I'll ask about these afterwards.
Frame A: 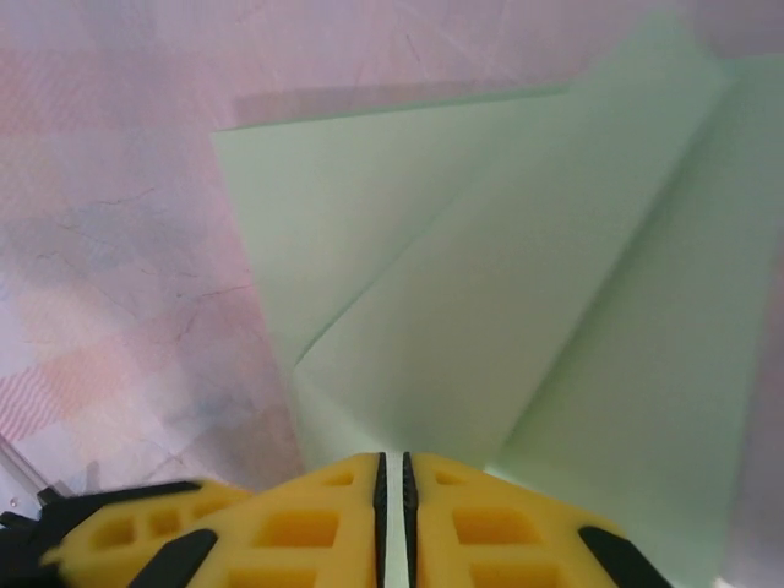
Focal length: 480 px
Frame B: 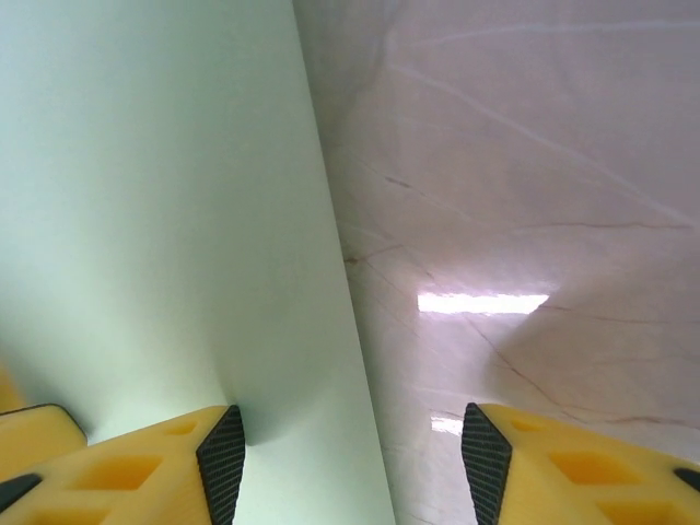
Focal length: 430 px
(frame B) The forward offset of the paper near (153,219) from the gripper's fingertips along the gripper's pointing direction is 28 mm.
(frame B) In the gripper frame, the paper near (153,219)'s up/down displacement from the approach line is 37 mm up.
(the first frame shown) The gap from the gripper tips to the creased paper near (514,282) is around 45 mm.
